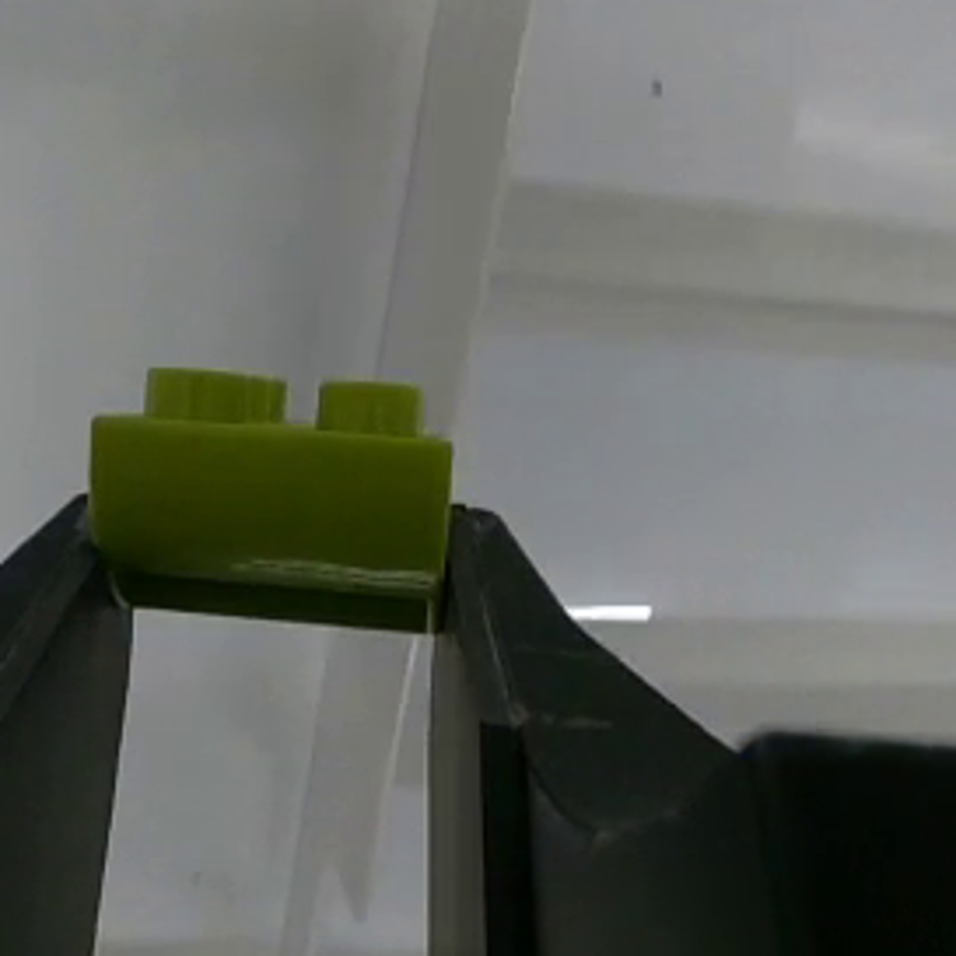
Input: Check whether the small green brick at 271,481 measures more than 5 centimeters from side to side.
Output: no
Input: distance camera the small green brick at 271,481
Report lengths in centimeters.
Output: around 12.1 centimeters
Input: How much length does the small green brick at 271,481 have, in centimeters?
Output: around 3.2 centimeters
